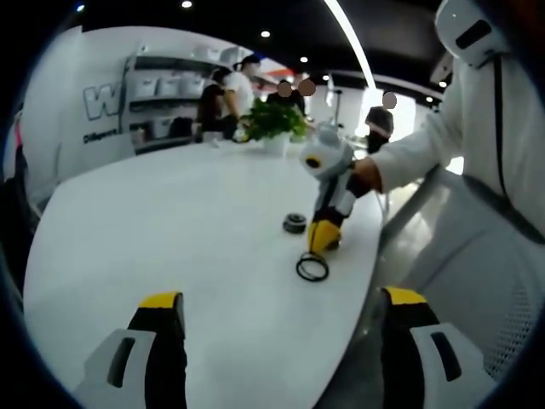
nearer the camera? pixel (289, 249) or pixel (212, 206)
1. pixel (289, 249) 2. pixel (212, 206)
1.
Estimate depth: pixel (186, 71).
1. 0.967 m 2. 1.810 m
2.
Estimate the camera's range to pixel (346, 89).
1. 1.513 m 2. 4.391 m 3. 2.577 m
2.
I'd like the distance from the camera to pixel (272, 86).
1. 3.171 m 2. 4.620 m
1.
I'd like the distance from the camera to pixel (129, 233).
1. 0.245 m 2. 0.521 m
1.
